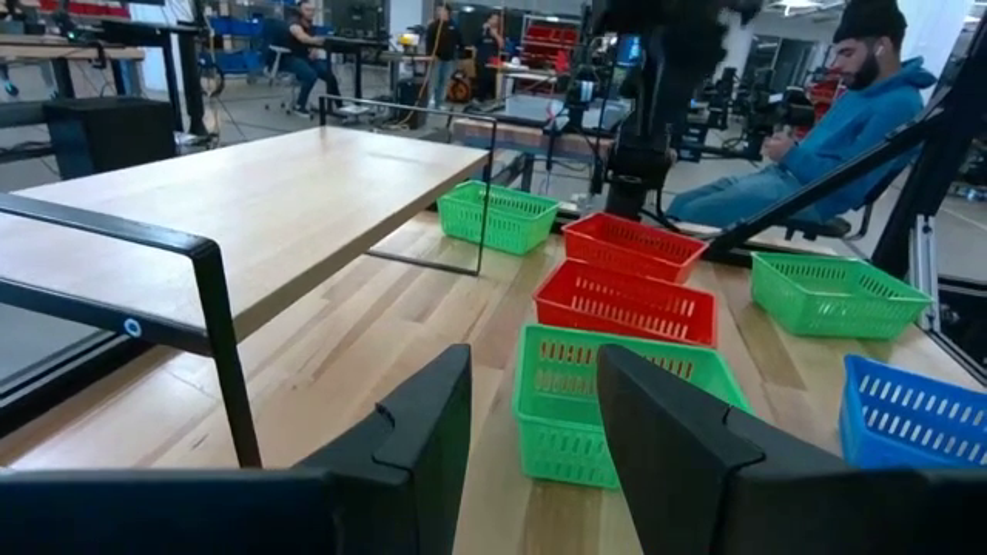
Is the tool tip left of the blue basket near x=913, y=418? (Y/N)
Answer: Y
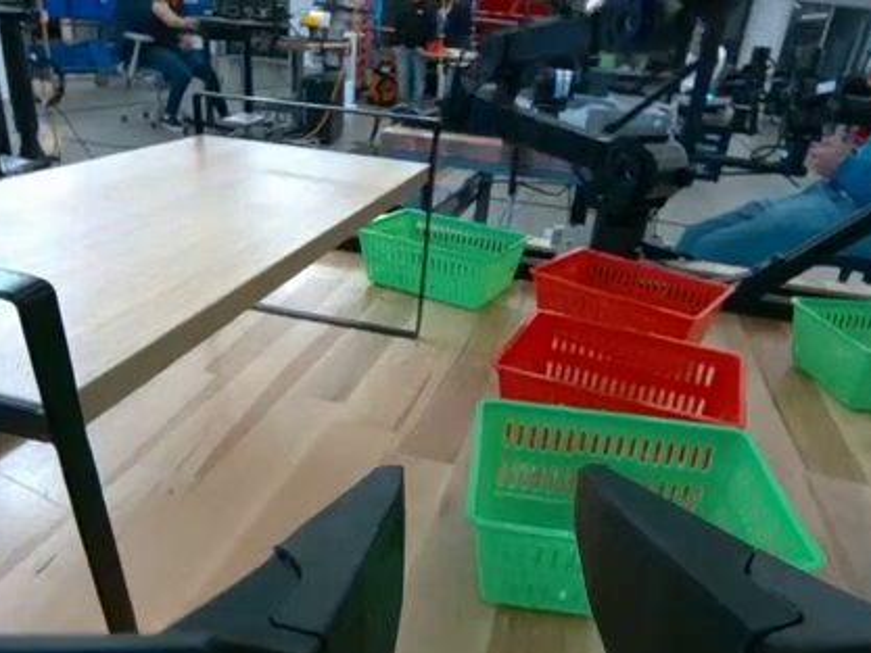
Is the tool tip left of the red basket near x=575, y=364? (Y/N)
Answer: Y
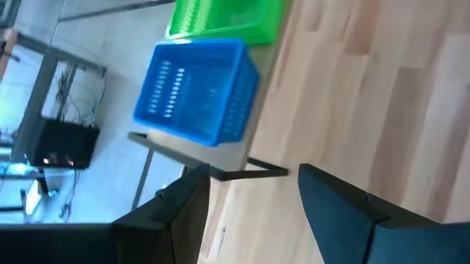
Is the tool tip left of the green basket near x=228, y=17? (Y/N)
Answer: N
